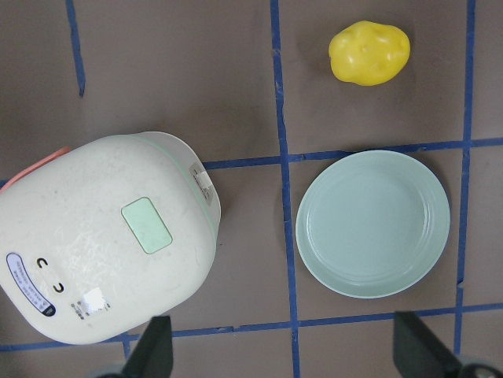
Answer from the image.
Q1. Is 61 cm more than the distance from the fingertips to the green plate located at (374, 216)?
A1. Yes.

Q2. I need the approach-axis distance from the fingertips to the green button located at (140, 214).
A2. 5.5 in.

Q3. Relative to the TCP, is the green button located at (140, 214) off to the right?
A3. No.

